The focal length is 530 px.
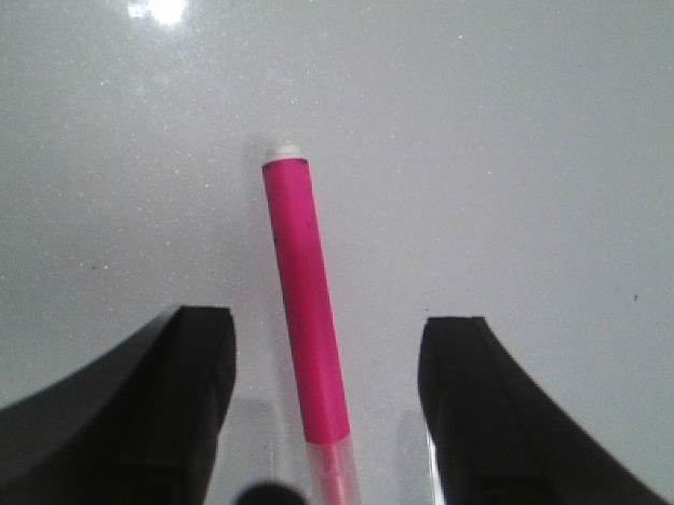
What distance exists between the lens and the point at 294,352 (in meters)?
0.177

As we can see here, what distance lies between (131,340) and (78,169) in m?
0.105

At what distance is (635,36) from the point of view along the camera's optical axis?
0.689 ft

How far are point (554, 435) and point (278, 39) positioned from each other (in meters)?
0.160

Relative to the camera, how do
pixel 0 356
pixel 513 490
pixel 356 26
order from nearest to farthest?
pixel 513 490, pixel 0 356, pixel 356 26

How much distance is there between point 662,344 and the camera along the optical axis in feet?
0.680

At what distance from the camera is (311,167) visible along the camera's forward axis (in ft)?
0.619

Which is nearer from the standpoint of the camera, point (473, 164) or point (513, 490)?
point (513, 490)

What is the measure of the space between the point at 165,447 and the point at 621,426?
18.6 centimetres

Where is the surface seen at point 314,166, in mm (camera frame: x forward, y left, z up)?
(189, 8, 31)

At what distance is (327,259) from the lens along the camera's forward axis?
0.189m

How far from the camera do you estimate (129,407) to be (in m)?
0.080

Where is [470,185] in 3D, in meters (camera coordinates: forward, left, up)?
(0.198, -0.050, 0.025)

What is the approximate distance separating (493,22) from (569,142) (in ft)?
0.181

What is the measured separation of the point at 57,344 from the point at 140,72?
0.311ft

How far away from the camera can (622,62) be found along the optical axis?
0.209 meters

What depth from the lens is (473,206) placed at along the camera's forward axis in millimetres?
198

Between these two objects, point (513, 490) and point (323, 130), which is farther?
point (323, 130)

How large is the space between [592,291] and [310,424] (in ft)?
0.383

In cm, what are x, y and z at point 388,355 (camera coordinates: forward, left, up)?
(19.1, -1.8, -3.7)

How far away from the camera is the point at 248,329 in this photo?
0.183 m

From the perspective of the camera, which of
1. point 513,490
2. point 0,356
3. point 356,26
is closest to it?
point 513,490
